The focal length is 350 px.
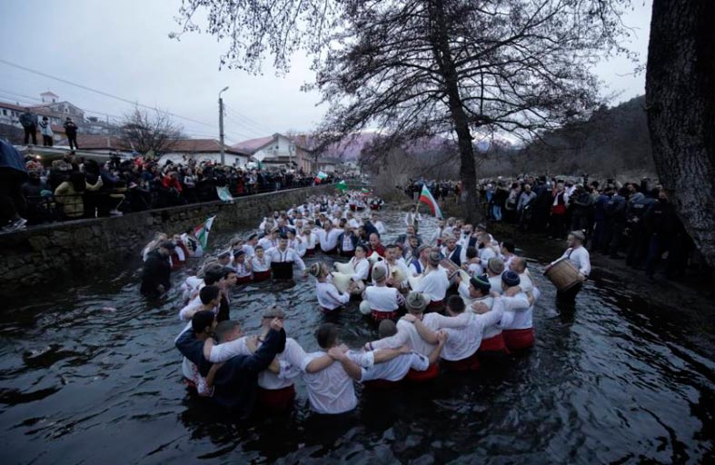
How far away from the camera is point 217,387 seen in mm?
4016

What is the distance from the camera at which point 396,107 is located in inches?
539

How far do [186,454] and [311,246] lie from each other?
30.1 ft

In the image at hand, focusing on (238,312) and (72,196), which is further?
(72,196)

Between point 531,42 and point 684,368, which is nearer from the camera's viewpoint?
point 684,368

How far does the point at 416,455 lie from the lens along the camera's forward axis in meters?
3.69

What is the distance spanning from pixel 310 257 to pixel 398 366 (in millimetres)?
8867

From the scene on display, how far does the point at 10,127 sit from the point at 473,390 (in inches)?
2095

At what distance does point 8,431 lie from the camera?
3947 millimetres

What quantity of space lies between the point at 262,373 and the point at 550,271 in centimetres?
645

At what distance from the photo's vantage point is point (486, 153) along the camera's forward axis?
48.5 feet

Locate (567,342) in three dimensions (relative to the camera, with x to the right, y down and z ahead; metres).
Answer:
(3.71, 1.95, 6.14)

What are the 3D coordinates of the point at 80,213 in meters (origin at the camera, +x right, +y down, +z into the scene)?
(-8.49, -0.57, 10.65)

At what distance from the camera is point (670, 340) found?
20.4ft

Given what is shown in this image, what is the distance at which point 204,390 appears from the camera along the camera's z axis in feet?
13.6

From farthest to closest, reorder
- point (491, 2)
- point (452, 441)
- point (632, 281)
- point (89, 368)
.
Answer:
point (491, 2) → point (632, 281) → point (89, 368) → point (452, 441)

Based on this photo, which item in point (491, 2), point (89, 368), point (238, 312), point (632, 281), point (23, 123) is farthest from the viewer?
point (23, 123)

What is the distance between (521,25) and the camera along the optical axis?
11.3 metres

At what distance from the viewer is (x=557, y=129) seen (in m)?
12.1

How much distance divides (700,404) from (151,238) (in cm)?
1515

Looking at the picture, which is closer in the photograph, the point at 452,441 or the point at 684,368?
the point at 452,441

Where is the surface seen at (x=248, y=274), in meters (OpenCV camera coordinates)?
(-2.95, 1.14, 9.42)

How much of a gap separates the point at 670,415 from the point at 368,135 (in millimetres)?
12775
